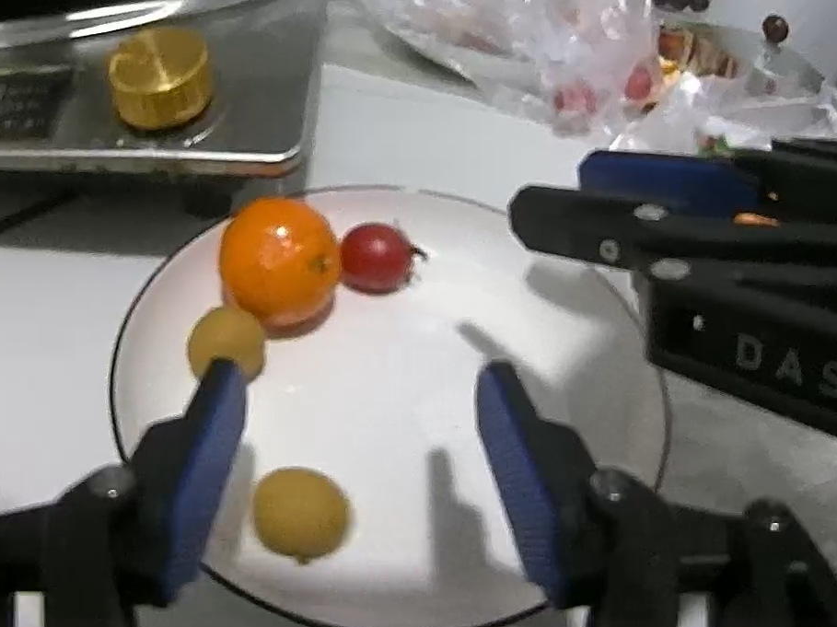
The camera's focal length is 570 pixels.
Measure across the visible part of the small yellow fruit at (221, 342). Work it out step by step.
Real size ≈ 2.6 cm
Edge pixels: (187, 339), (266, 346)
Size in the image = √((266 - 187)² + (346 - 339)²) = 79 px
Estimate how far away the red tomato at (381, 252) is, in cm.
21.7
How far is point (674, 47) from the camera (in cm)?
50.1
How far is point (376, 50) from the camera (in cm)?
47.0
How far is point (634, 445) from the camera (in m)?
0.15
